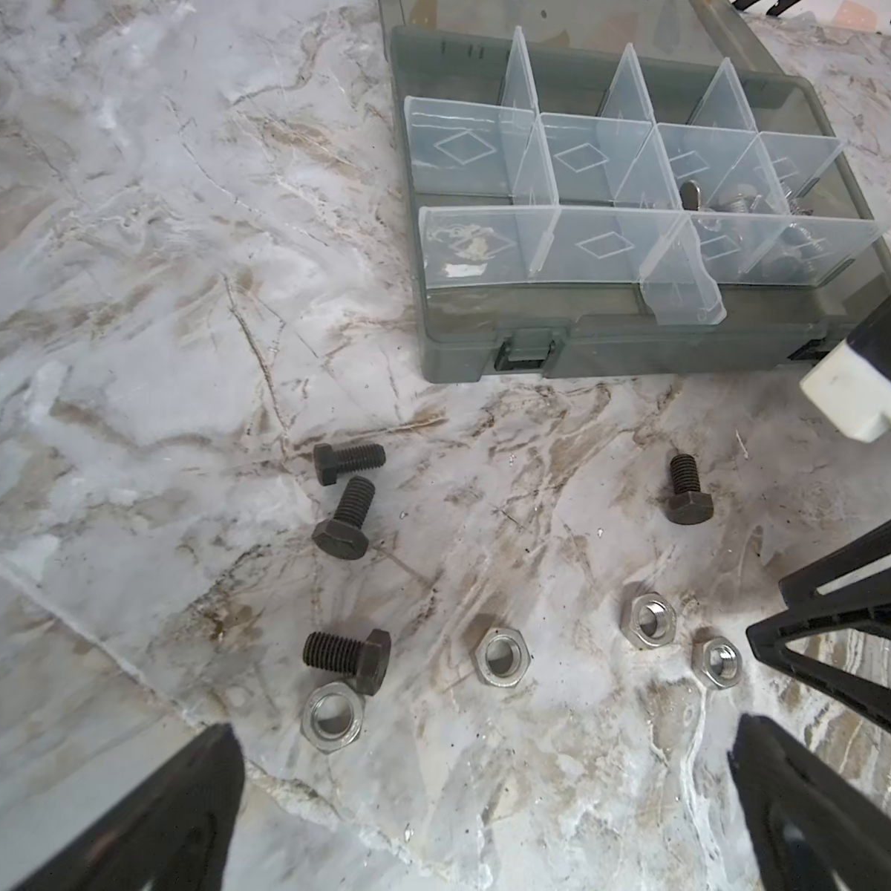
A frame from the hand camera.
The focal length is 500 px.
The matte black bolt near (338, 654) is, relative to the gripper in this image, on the left.
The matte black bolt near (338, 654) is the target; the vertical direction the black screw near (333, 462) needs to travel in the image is down.
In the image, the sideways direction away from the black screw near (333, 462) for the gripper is right.
